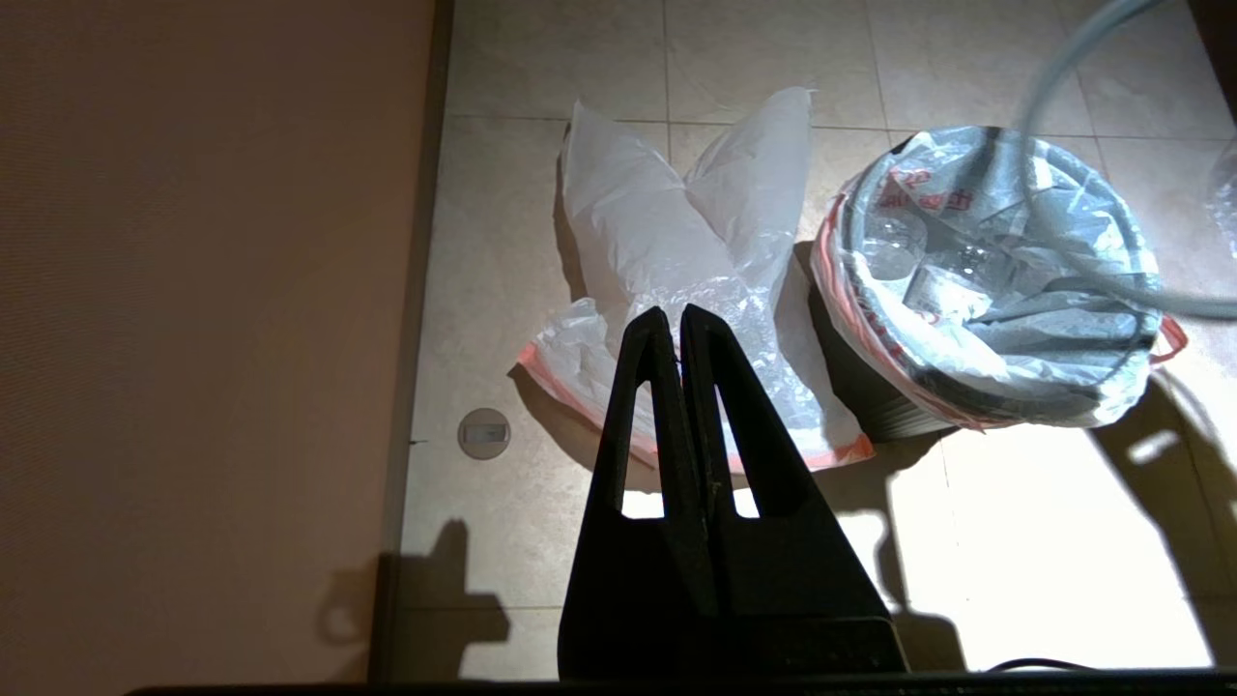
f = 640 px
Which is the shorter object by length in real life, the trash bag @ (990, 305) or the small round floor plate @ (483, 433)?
The small round floor plate

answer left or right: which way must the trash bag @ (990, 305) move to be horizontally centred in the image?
Left

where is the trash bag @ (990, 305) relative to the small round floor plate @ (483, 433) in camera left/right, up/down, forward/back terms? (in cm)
Right by 54.8 cm, then up by 14.5 cm, then back by 10.1 cm

